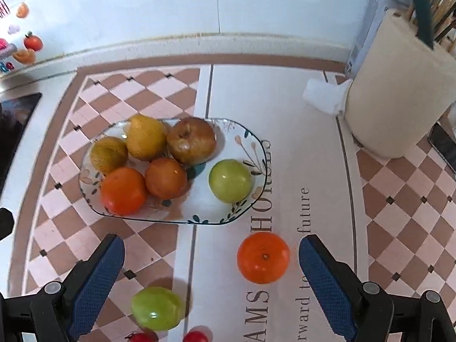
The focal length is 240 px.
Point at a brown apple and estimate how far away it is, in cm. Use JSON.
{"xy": [191, 140], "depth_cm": 30.4}
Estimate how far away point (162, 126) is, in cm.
33.0
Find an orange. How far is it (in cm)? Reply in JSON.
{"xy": [263, 254], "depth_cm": 25.3}
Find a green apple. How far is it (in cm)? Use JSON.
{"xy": [228, 179], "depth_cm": 27.9}
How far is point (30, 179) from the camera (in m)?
0.378
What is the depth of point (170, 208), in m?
0.321
